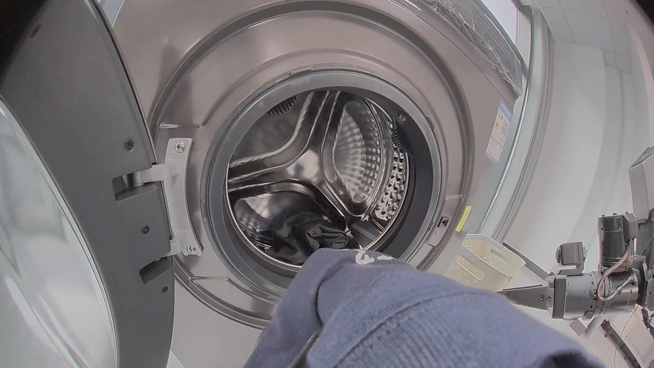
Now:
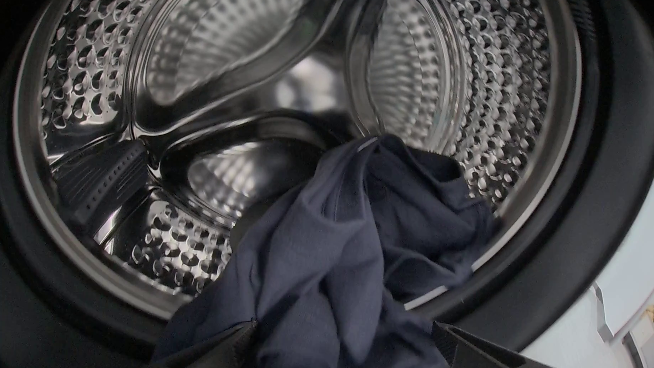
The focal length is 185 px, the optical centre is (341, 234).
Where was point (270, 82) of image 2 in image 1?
[282, 166]
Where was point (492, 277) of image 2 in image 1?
[372, 246]
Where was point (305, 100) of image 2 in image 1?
[298, 175]
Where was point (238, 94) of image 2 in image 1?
[266, 170]
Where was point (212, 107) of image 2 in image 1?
[253, 176]
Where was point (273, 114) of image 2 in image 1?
[283, 181]
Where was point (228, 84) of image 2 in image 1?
[260, 165]
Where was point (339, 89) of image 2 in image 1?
[313, 169]
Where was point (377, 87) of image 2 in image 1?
[332, 165]
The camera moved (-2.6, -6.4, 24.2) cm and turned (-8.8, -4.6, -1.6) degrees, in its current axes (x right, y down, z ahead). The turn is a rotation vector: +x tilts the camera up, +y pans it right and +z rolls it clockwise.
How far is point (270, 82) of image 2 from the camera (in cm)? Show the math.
Match in image 1: (282, 166)
Lens distortion: too large to triangulate
Estimated depth ≈ 16.0 cm
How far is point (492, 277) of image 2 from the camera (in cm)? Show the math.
Match in image 1: (372, 246)
Lens distortion: too large to triangulate
Estimated depth ≈ 11.7 cm
